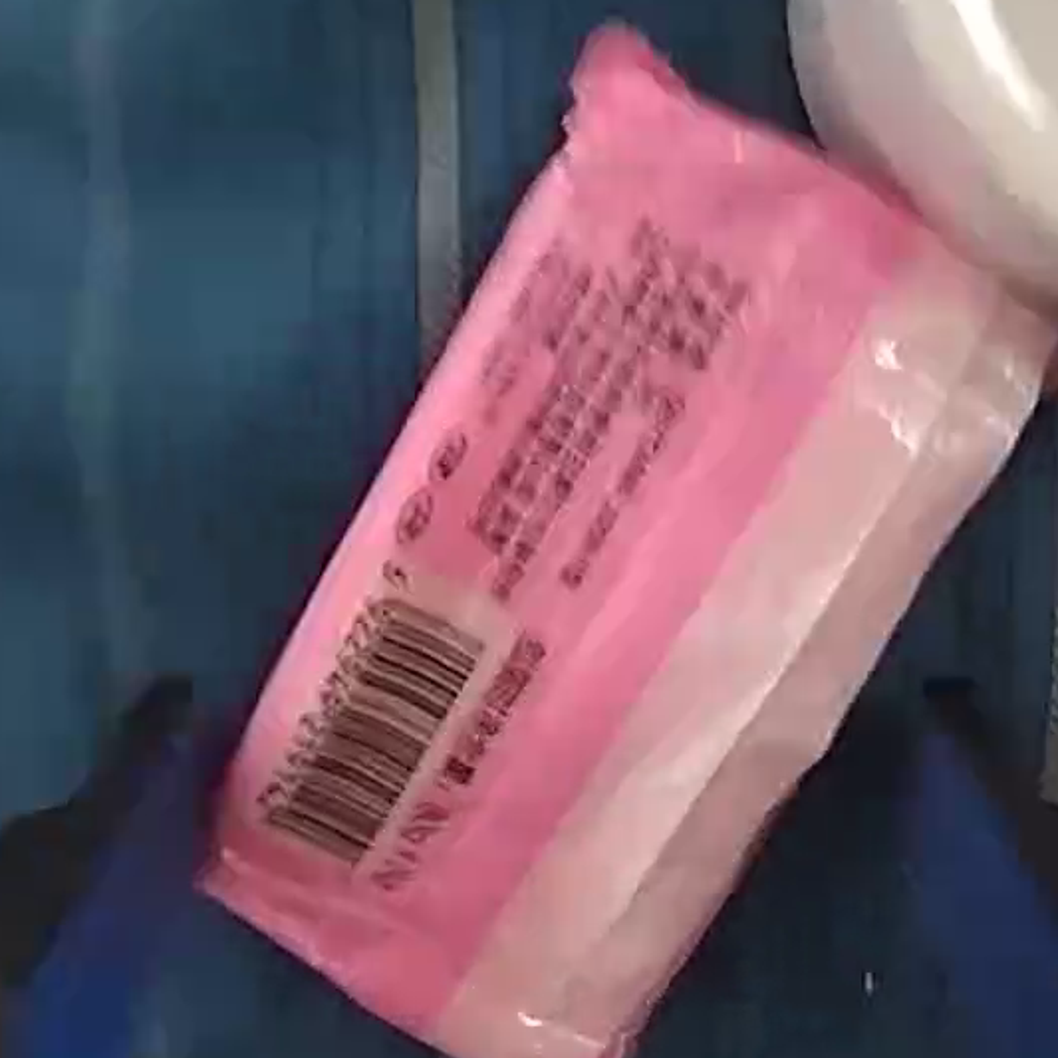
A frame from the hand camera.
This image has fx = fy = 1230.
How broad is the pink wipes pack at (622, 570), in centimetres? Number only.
4.7
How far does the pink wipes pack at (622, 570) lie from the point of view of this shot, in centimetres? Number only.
10.4
